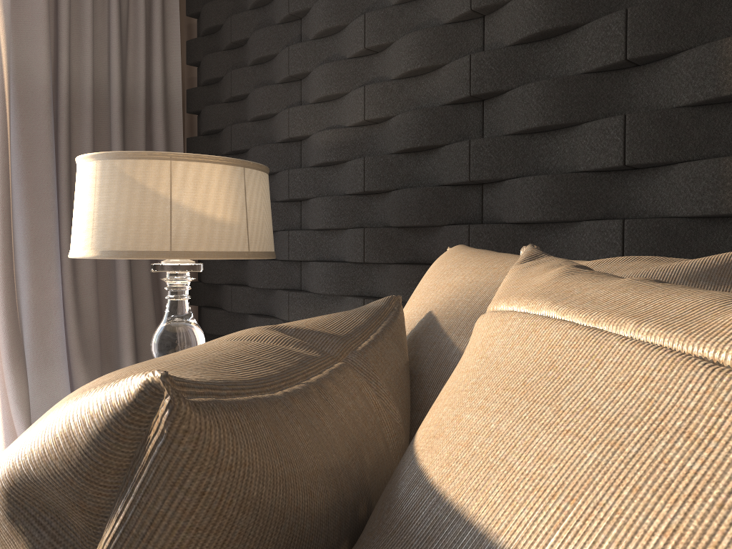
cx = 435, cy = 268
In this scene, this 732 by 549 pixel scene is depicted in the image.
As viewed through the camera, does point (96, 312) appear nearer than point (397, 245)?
No

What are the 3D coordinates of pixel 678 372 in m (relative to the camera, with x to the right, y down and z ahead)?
(0.10, 0.04, 0.25)

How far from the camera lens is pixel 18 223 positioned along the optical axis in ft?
7.23

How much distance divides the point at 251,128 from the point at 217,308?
736 mm

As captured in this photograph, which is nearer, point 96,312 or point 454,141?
point 454,141

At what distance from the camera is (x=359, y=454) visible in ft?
1.31

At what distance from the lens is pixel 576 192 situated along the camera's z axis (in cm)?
129

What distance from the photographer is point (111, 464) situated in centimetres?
23

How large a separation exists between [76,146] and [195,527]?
100 inches

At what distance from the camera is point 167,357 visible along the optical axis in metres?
0.37

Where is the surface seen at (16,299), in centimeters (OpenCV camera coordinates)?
(-143, 11, 214)

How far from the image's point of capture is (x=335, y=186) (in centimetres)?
193

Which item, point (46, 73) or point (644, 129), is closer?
point (644, 129)

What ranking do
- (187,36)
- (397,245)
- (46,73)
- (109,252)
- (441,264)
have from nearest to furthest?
(441,264) < (109,252) < (397,245) < (46,73) < (187,36)

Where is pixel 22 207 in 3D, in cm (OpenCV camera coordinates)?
(-146, -21, 222)

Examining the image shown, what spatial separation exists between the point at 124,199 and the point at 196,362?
1.12 m

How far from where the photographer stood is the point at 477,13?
149 cm

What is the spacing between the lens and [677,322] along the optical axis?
29 centimetres

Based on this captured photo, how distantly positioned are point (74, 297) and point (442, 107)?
161 cm

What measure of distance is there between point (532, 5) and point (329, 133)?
0.77m

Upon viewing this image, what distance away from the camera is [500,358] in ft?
1.15

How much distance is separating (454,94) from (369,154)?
39cm

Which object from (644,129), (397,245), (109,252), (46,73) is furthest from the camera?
(46,73)
